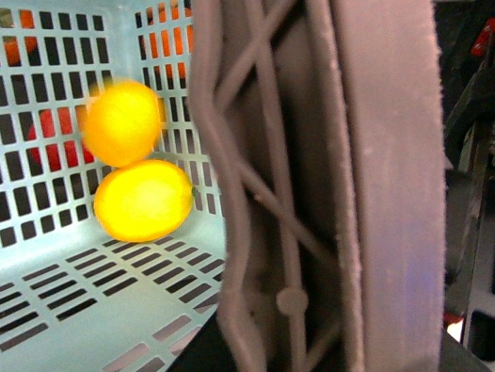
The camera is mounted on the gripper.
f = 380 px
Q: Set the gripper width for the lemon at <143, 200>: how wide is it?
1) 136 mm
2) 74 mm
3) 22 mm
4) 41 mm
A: 2) 74 mm
